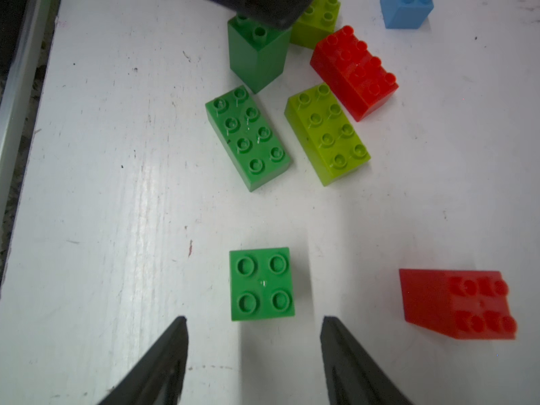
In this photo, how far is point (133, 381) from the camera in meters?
0.062

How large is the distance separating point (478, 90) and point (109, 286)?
32.8 centimetres

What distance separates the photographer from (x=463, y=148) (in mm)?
198

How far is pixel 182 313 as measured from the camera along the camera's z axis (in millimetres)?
141

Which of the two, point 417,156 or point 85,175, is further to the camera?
point 417,156

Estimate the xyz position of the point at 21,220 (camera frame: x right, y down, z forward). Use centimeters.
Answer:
(-16.8, 1.2, 14.0)

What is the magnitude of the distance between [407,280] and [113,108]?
0.241 metres

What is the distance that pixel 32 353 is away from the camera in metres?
0.125

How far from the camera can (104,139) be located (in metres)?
0.160

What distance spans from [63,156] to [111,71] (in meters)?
0.074

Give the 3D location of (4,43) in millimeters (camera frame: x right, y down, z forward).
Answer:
(-204, -114, 158)

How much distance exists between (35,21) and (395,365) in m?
0.363

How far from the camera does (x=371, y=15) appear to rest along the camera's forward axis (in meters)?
0.220

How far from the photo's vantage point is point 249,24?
153mm

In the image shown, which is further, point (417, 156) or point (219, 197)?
point (417, 156)

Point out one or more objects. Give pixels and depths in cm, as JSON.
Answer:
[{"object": "small green square brick", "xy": [262, 284], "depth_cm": 11.5}, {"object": "small red square brick", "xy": [457, 303], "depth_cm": 13.0}]

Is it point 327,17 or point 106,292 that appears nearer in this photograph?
point 106,292

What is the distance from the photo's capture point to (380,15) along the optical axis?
22.1cm
